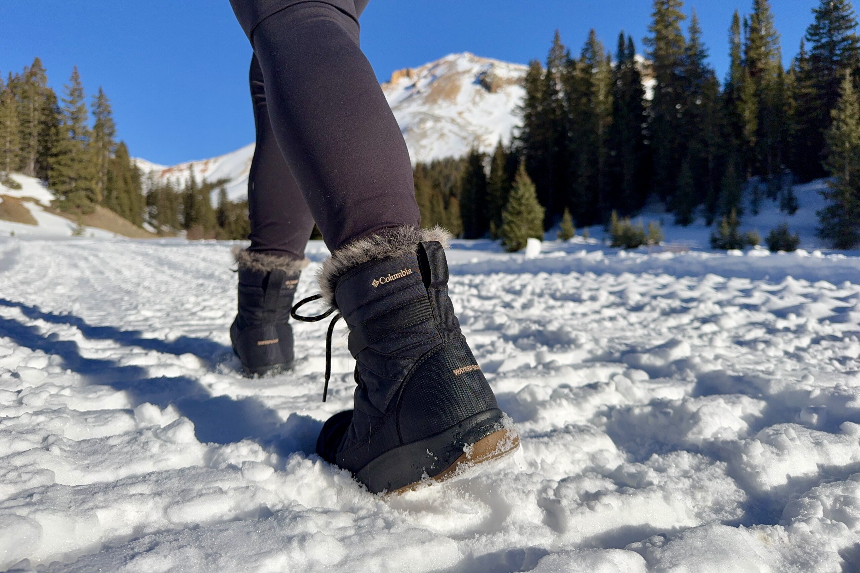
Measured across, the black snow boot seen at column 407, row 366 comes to 116 mm.
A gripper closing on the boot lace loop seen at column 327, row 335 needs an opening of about 50 mm.
